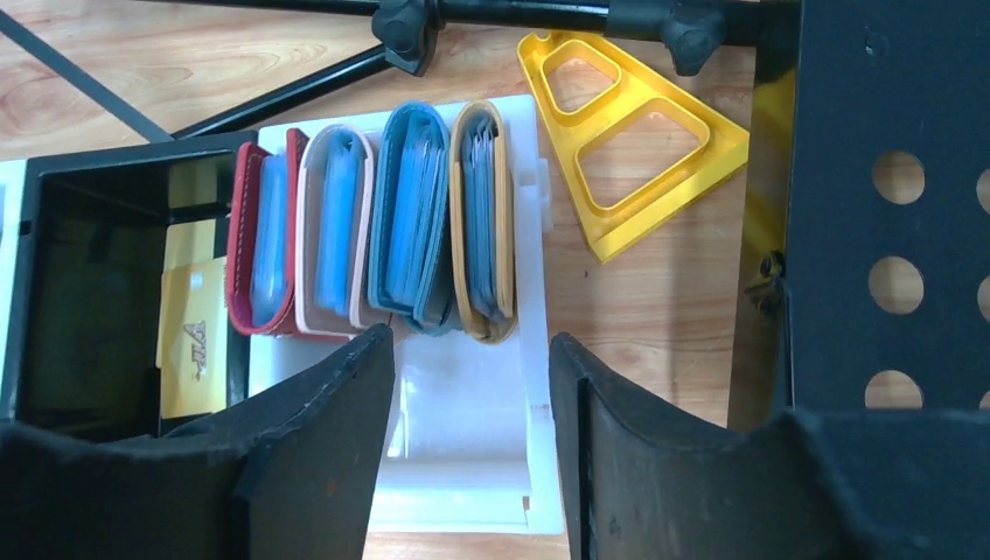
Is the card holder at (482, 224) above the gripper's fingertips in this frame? Yes.
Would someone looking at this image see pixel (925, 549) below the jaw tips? Yes.
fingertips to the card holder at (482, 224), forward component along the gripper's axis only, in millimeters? 43 millimeters.
